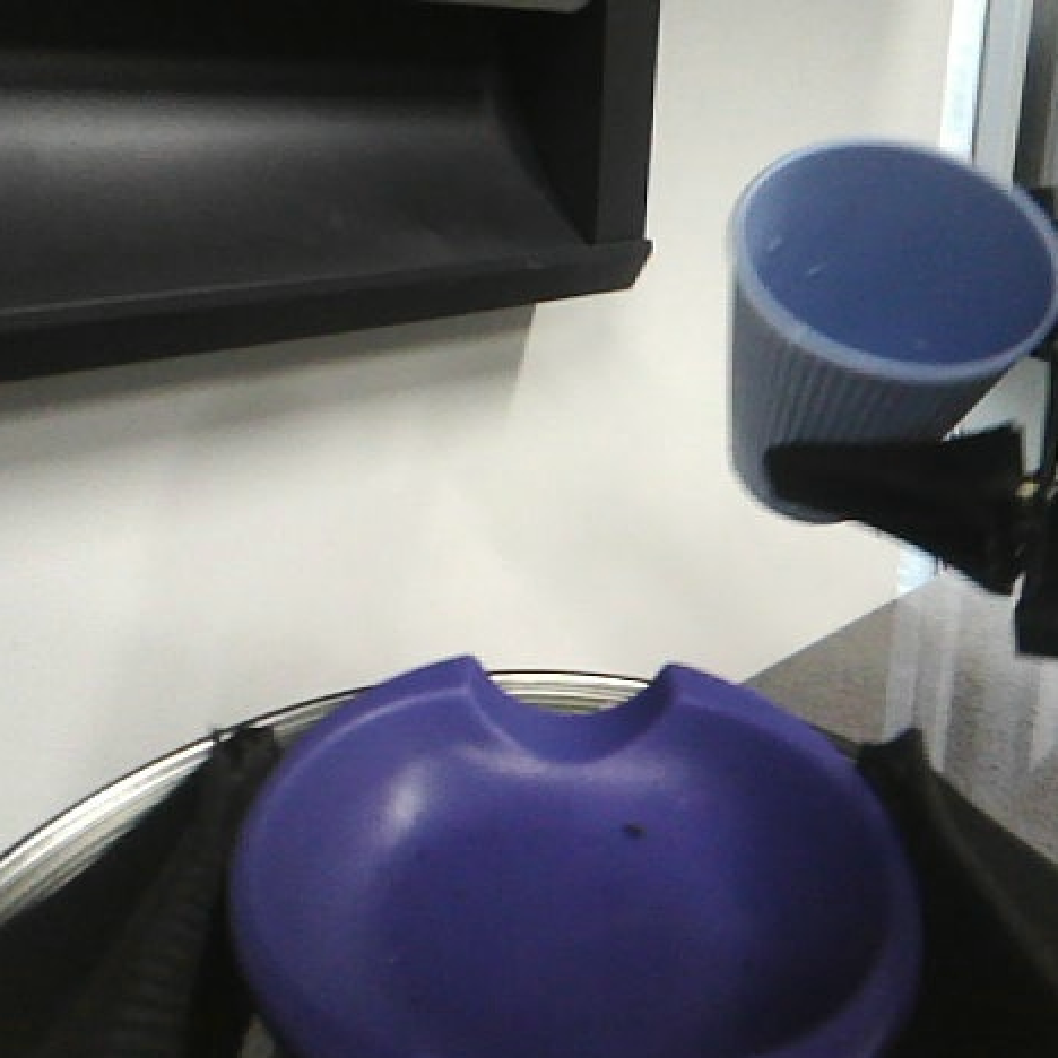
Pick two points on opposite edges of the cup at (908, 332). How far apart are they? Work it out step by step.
True span ~ 8.2 cm
Edge pixels: (731, 332), (1047, 332)
Apparent span = 1047 - 731 = 316 px
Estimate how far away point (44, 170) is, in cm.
35.2
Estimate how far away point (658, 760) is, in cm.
11.1
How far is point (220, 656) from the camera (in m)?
0.483
